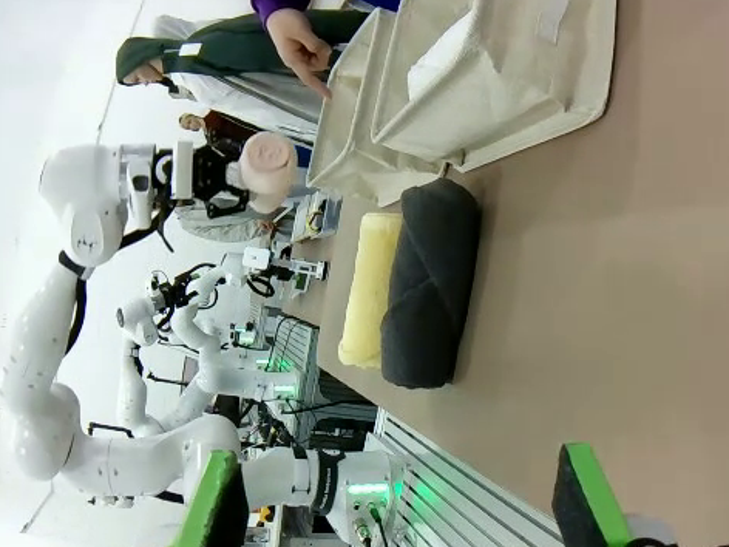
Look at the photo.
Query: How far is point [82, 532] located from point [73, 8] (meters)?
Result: 5.0
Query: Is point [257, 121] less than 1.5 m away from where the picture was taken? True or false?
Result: False.
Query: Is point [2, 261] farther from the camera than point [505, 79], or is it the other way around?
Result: point [2, 261]
